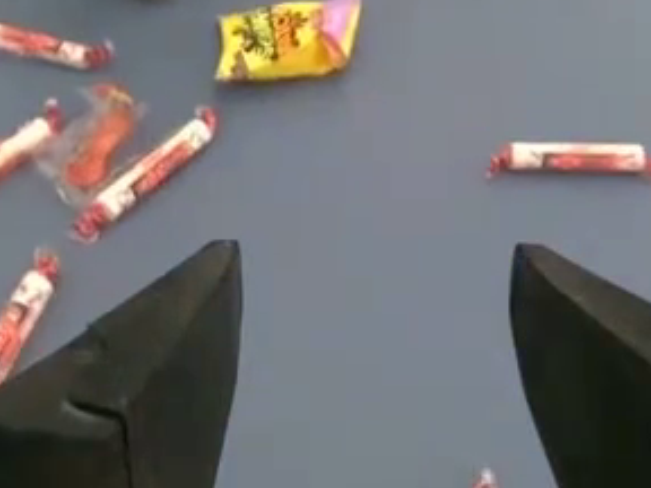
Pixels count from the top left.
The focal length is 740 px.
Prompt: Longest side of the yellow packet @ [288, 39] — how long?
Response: 0.071 m

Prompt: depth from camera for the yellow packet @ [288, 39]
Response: 0.371 m

